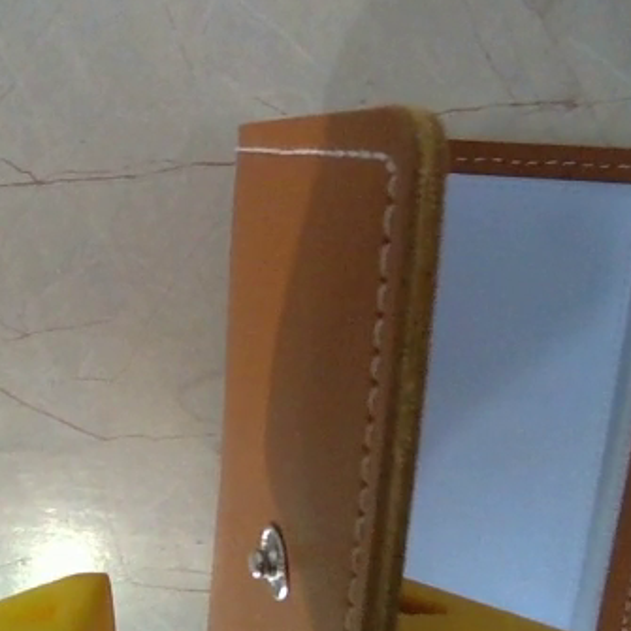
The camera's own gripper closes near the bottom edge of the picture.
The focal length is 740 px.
(1) relative position of the card holder at (315, 483) wrt fingertips in gripper coords
I need it in cm.
Solution: The fingertips need to go 1.0 centimeters to the right, 2.2 centimeters up and 0.2 centimeters back.
